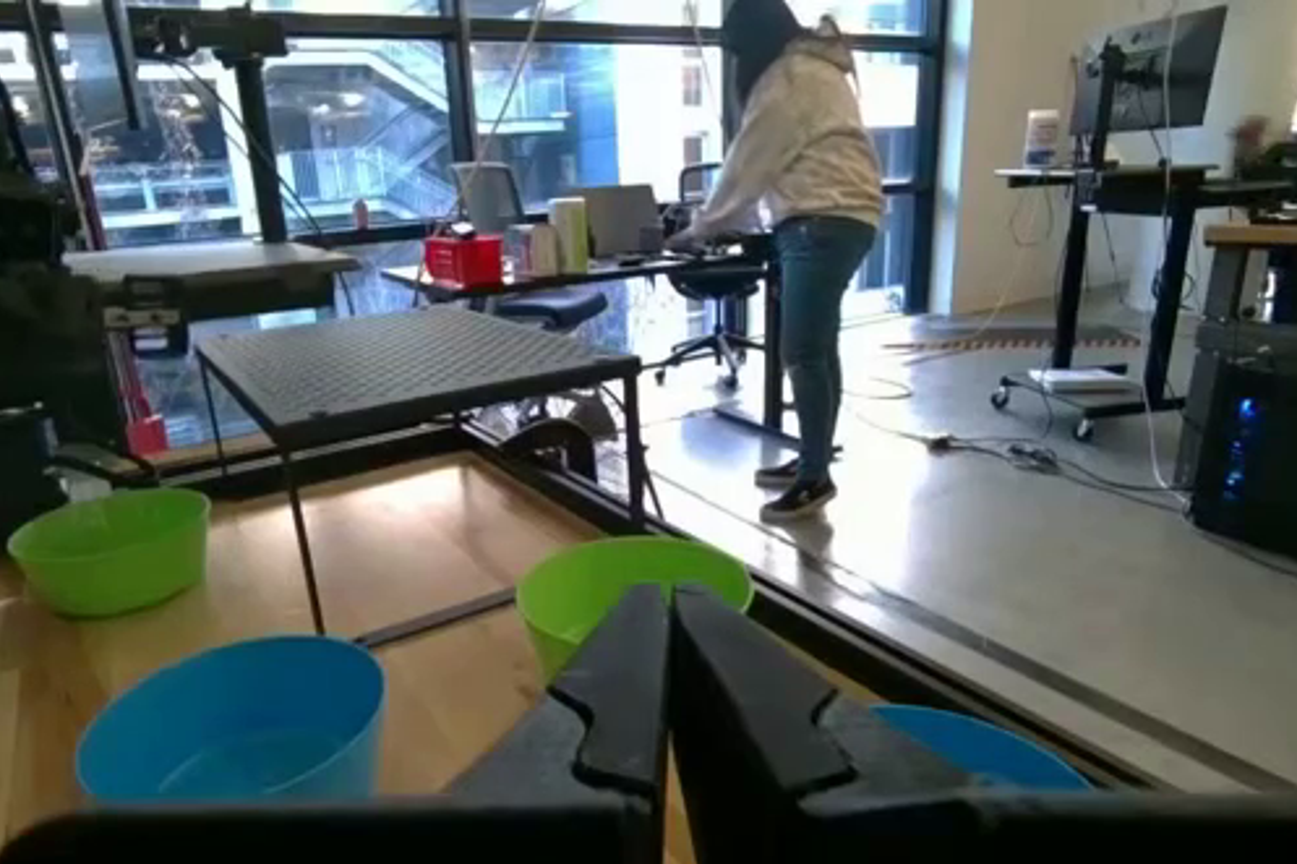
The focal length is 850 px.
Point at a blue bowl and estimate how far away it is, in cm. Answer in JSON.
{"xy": [249, 726], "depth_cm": 39.5}
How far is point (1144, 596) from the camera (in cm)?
224.4
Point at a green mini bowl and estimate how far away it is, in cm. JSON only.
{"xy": [92, 562], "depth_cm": 51.1}
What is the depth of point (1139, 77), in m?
2.955
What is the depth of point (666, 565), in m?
0.478
